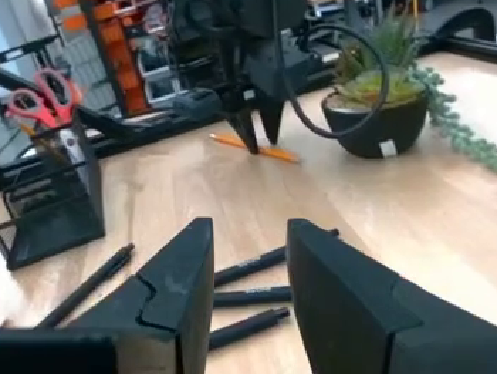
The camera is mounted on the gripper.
### Calculate the gripper-frame translation, excluding approach, that aligns the gripper with the black pen at 107,270. I need it in m. Answer in JSON. Count right and up as positive.
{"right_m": -0.097, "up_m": -0.178}

### 0.1 m forward along the gripper axis — would that still leave it short of the black pen at 107,270? Answer in JSON.
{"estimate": true}

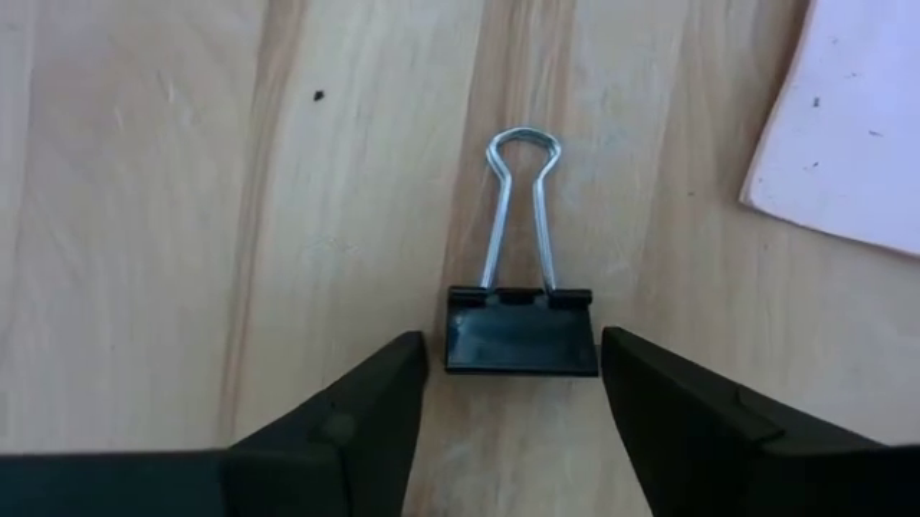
### Calculate the gripper-frame translation, excluding approach, that aligns the gripper with the black binder clip at 519,328. I need it in m. Answer in JSON. Use signs: + is right and up.
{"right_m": 0.002, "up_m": 0.008}

